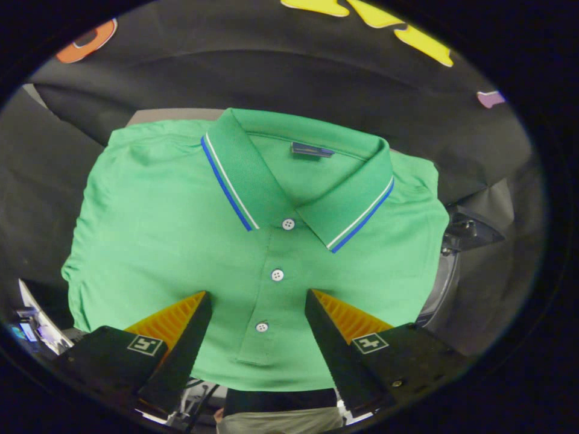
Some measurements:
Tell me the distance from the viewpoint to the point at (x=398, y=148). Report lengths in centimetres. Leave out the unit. 68.9
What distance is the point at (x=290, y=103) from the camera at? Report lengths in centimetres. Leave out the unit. 48.9
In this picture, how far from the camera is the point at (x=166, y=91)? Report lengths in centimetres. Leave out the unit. 36.1
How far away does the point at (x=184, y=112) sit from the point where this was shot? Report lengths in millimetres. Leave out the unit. 476
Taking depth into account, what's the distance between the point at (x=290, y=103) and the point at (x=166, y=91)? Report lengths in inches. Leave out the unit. 15.0
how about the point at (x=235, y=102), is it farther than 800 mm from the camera no
